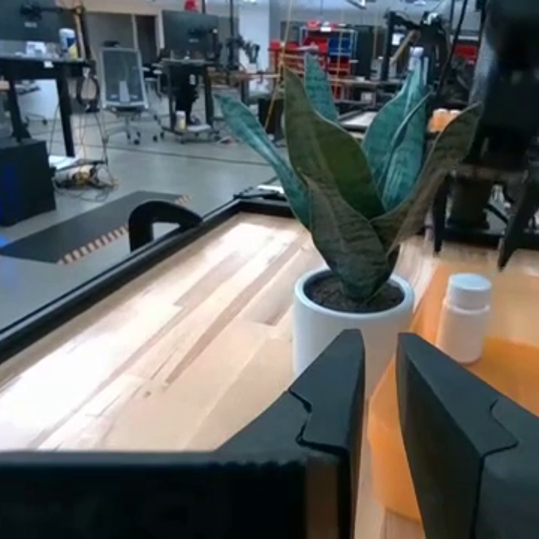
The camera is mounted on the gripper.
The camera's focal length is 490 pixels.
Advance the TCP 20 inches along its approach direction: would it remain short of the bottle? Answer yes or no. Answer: No.
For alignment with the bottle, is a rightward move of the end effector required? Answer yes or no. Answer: Yes.
